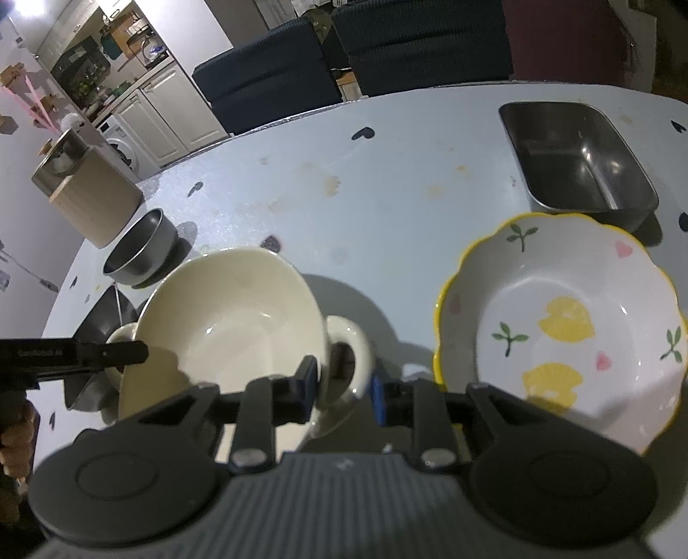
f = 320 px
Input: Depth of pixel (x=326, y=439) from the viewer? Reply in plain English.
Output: Pixel (x=326, y=439) has a depth from the camera of 18.4 cm.
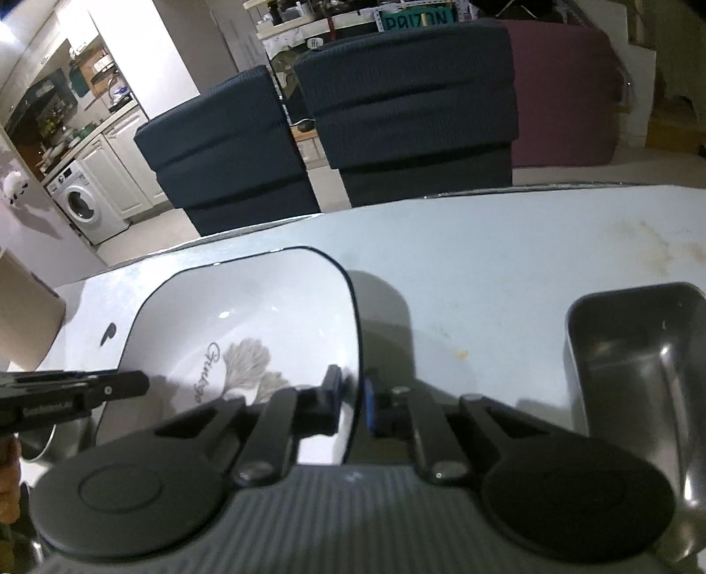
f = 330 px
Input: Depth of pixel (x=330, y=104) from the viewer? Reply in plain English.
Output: Pixel (x=330, y=104) has a depth from the camera of 54.0 cm.
